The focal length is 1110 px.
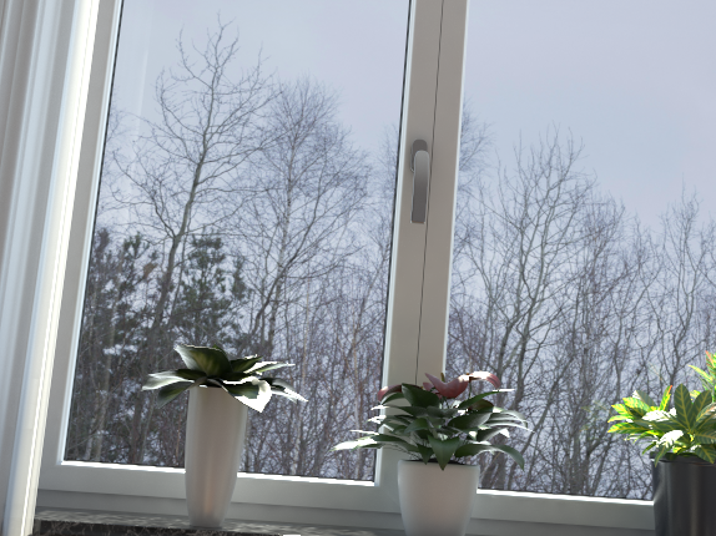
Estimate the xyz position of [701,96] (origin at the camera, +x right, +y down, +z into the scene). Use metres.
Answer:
(0.75, -0.37, 2.36)

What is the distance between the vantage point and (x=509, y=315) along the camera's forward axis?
227 centimetres

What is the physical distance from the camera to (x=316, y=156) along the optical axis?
2284mm

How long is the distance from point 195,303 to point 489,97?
2.46 feet

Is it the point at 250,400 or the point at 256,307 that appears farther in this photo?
the point at 256,307

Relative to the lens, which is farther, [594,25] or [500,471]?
[594,25]

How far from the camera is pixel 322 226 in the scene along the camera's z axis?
2.27m

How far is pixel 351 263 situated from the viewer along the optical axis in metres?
2.26

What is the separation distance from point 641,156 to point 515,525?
0.82 metres

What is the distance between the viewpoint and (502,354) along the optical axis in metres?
2.25

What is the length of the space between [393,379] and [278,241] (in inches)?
14.4

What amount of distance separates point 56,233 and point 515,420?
0.97 metres

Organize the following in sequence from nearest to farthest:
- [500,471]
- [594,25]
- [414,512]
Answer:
[414,512] → [500,471] → [594,25]

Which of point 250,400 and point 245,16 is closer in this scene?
point 250,400

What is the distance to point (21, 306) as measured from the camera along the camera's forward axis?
188 cm

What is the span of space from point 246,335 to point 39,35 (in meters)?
0.70

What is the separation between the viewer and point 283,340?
2.23 metres

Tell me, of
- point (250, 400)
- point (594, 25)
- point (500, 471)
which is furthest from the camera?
point (594, 25)

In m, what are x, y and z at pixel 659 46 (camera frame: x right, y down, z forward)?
(0.66, -0.48, 2.37)

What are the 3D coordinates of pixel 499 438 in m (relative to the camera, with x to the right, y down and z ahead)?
(0.29, 0.34, 2.23)

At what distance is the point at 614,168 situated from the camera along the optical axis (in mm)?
2324

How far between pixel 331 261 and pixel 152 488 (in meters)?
0.56

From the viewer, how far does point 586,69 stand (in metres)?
2.35
